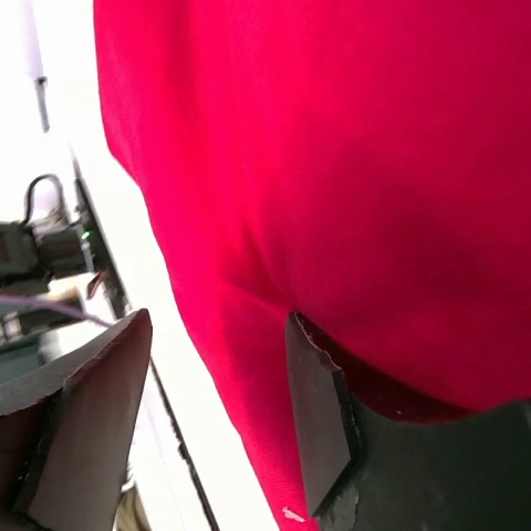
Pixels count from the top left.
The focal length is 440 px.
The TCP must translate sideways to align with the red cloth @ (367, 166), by 3.5cm right.
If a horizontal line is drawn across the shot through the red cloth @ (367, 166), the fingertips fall below it.
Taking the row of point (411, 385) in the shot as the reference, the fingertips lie above it.
